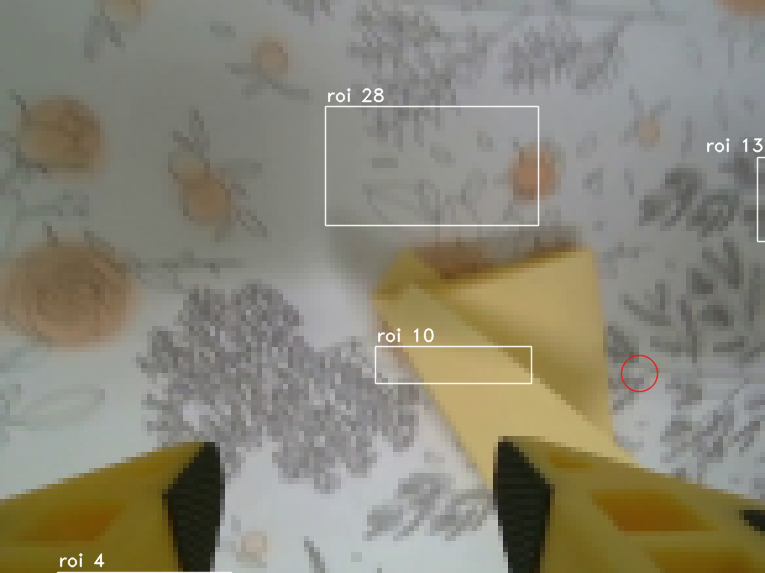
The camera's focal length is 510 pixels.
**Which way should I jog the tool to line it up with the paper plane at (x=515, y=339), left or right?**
right

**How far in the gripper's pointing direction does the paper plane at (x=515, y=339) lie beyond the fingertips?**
about 60 millimeters

